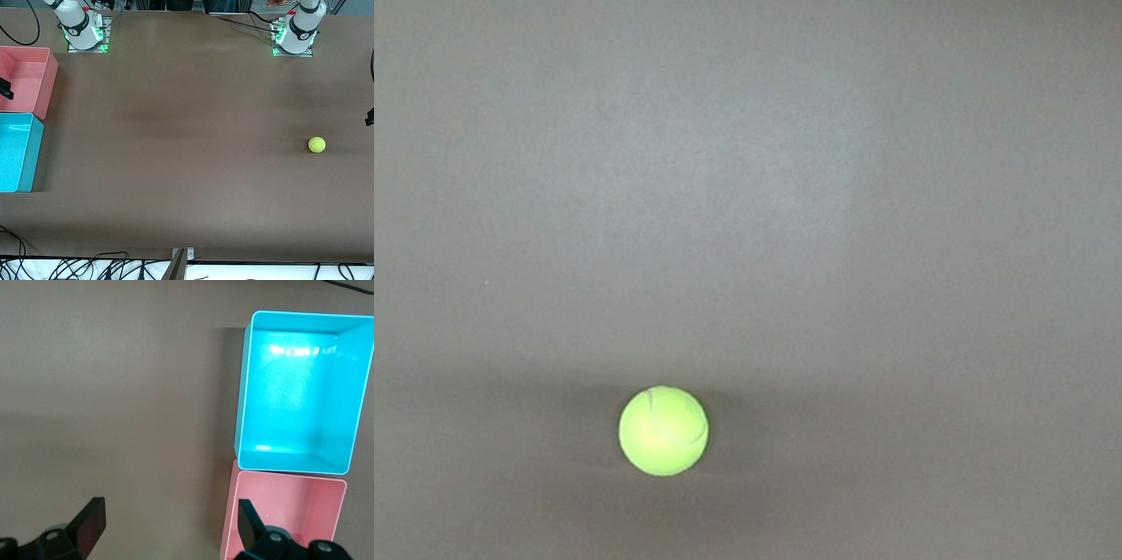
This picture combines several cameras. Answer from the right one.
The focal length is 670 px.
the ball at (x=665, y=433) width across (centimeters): 6.0
